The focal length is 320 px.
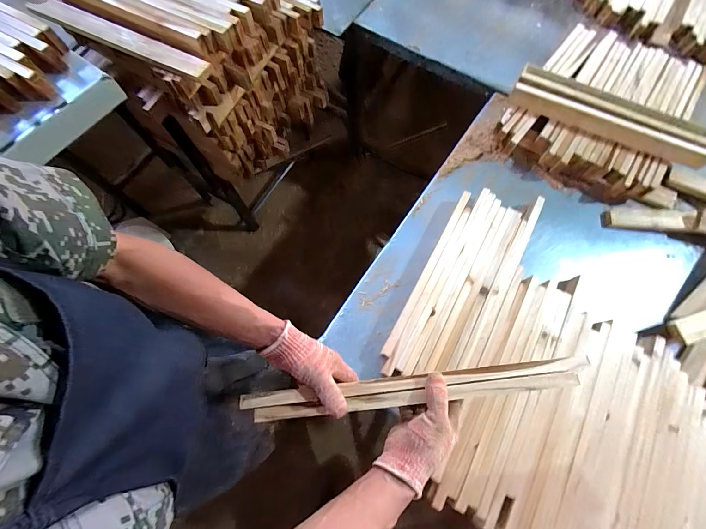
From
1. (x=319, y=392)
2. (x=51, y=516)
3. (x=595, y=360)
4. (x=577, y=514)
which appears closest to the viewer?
(x=51, y=516)

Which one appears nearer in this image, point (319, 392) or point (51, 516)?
point (51, 516)

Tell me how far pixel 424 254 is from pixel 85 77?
801mm

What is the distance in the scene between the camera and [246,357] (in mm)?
593

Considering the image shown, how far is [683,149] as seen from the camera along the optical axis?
77.6 centimetres

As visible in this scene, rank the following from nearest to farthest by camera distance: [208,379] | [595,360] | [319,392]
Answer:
[319,392], [208,379], [595,360]

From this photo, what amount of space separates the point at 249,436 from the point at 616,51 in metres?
1.39

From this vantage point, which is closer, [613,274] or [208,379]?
[208,379]

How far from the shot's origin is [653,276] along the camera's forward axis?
77.1 cm

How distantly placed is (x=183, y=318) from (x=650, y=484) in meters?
0.87

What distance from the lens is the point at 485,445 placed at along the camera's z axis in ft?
2.04

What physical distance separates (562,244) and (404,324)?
0.46 metres

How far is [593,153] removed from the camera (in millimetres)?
807

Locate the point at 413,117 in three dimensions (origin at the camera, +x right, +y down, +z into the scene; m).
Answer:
(0.323, -0.779, 1.689)

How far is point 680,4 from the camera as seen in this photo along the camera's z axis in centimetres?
100.5

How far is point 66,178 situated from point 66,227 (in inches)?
2.77

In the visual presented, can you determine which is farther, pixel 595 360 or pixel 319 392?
pixel 595 360

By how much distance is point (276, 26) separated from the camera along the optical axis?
80.6 centimetres

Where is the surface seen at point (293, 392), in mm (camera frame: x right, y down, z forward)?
(-86, 183, 455)

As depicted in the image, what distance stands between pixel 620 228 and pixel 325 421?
114.2cm

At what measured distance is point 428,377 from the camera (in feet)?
1.47

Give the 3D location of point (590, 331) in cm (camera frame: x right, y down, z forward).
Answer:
(52.1, 14.7, 69.7)

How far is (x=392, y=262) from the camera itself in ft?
2.59
